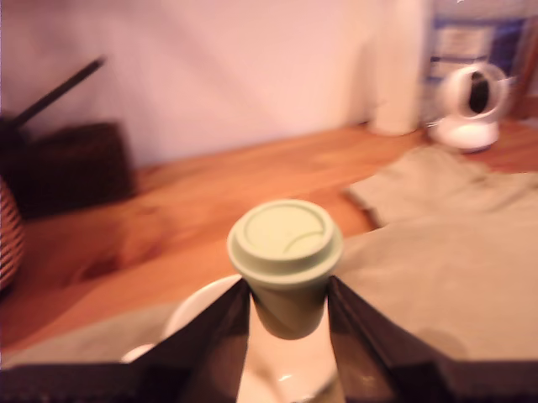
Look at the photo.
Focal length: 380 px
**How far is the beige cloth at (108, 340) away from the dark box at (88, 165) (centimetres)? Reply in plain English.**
Somewhere around 23.3 cm.

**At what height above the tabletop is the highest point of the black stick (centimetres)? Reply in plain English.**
Its top is 14.6 cm up.

